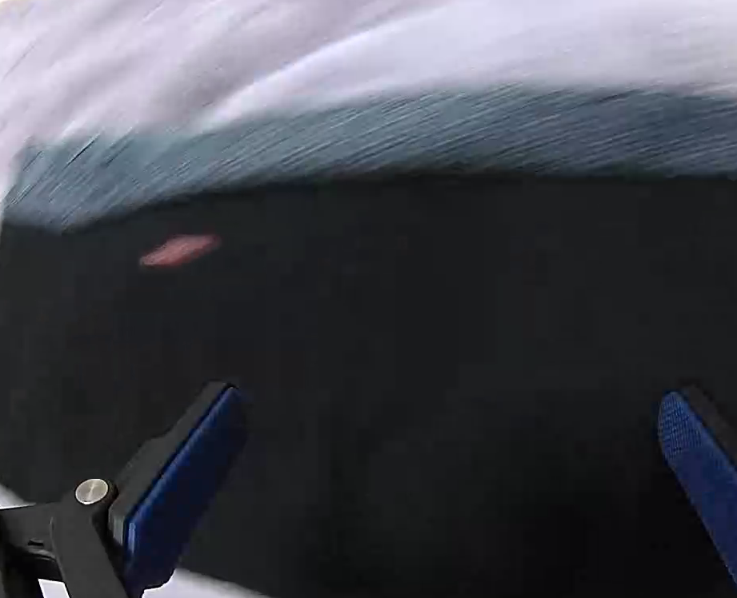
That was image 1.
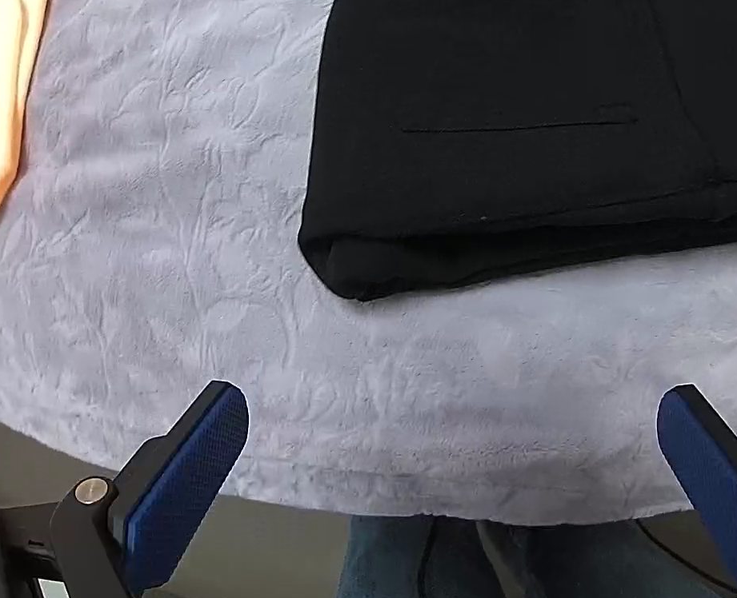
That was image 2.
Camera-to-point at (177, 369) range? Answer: ~0.272 metres
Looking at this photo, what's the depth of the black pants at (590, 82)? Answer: ~0.181 metres
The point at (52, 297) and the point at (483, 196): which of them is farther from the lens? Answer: the point at (52, 297)
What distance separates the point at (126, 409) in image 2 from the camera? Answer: ~0.279 metres
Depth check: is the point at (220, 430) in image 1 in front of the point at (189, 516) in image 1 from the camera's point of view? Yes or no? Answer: no
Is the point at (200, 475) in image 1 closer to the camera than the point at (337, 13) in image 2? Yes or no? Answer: yes
